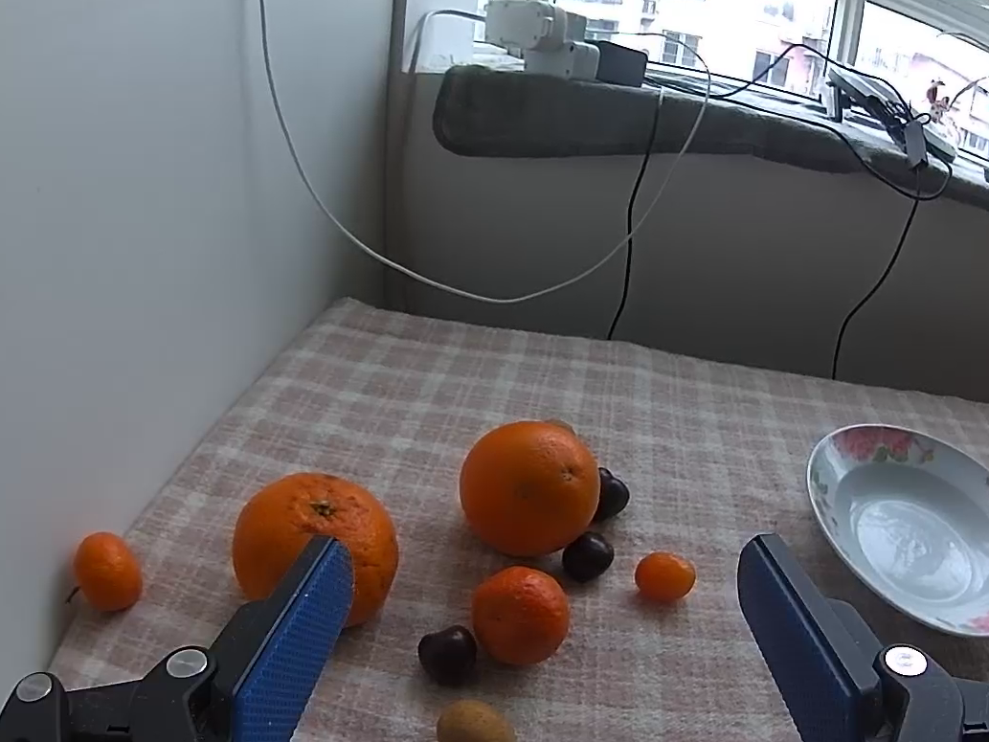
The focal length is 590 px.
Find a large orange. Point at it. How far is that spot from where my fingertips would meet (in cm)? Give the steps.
Where the fingertips would meet: at (544, 538), depth ~ 13.1 cm
Large orange: at (528, 481), depth ~ 25.0 cm
Forward = object depth - fingertip depth = 25.0 - 13.1 = 11.9 cm
Right of the fingertips ~ -0.7 cm
Down from the fingertips ~ 0.6 cm
Total distance = sqrt(forward**2 + right**2 + down**2) = sqrt(11.9**2 + (-0.7)**2 + 0.6**2) = 11.9 cm
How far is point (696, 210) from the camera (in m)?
0.527
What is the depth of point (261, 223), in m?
0.356
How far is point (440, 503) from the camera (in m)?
0.307
